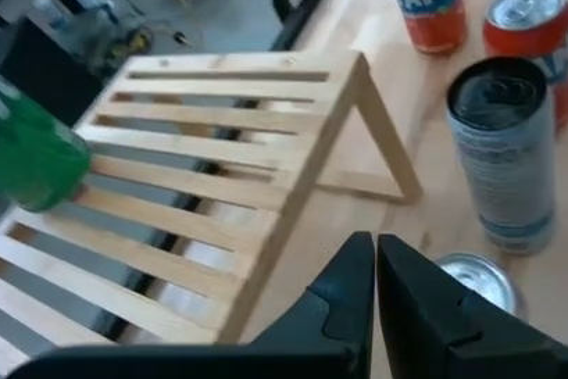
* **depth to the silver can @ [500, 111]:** 9.5 inches
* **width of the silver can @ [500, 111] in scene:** 2.1 inches
